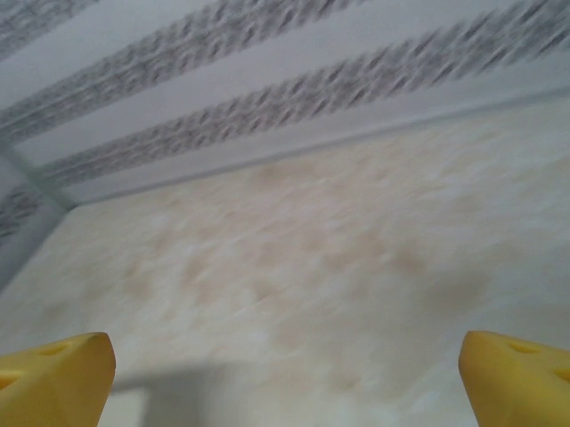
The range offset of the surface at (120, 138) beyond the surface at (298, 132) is 107 millimetres.
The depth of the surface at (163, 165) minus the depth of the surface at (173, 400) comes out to 364 millimetres.
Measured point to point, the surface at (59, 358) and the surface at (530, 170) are 423 millimetres apart.
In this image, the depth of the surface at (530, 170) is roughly 359 millimetres.
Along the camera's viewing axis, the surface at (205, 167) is 675 millimetres out.
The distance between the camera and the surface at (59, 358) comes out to 75 millimetres.
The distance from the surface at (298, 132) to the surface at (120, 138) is 364 millimetres.
